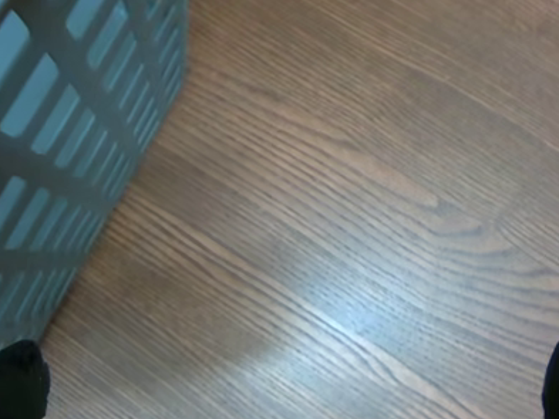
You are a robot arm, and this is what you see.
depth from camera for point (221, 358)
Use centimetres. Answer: 32.9 cm
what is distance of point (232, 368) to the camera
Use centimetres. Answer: 32.9 cm
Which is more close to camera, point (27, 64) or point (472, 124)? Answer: Point (27, 64)
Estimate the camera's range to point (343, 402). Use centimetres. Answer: 33.2 cm
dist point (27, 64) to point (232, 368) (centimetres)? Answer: 26.1 cm
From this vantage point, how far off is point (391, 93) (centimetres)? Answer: 37.1 cm
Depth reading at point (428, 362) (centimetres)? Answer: 34.1 cm
